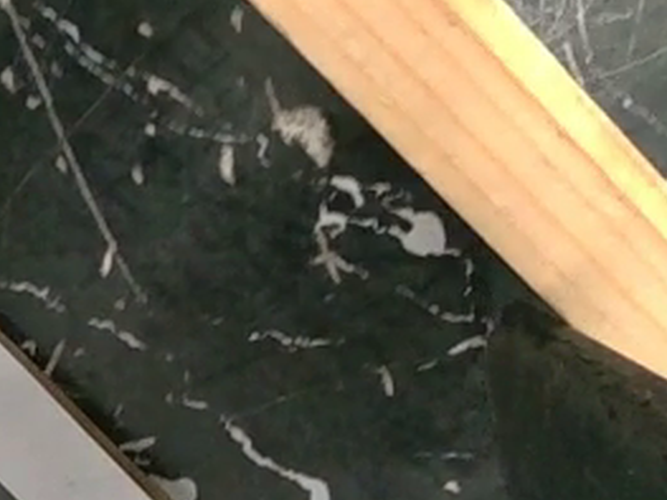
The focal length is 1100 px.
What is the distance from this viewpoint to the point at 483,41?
5.35 inches

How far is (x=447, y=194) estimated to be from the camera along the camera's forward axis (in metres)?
0.146

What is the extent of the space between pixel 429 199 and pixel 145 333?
0.142ft

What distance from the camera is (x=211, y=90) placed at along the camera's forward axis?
13.8 cm

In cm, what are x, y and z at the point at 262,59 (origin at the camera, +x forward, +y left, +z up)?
(13.7, 0.9, 2.4)

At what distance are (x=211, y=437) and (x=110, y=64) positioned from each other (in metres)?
0.059

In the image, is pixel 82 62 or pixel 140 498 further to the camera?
pixel 140 498

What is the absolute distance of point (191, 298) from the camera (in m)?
0.152

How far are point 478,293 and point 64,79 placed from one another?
6.4cm

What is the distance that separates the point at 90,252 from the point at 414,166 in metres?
0.045

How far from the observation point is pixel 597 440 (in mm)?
115

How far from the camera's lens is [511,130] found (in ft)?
0.460

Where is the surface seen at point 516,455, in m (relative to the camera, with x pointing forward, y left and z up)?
(0.144, -0.022, -0.026)

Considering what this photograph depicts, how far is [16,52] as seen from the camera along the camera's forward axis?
0.133 m

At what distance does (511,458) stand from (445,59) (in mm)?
51

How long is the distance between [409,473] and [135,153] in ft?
0.214

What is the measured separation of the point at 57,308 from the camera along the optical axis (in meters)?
0.150

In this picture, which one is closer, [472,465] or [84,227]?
[84,227]

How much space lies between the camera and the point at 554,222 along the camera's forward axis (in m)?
0.146

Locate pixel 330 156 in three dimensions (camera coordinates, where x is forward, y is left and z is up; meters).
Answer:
(0.144, 0.001, 0.012)
